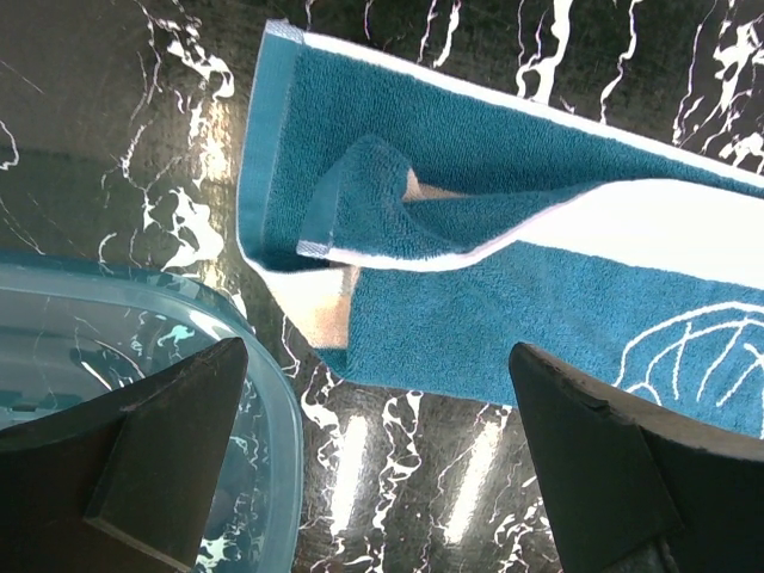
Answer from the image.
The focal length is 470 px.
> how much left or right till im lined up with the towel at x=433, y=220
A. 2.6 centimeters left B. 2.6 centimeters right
B
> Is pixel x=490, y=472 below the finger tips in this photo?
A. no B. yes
B
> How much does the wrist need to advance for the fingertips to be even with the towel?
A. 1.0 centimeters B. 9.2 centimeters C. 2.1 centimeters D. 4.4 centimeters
B
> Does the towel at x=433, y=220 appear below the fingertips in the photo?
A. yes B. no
B
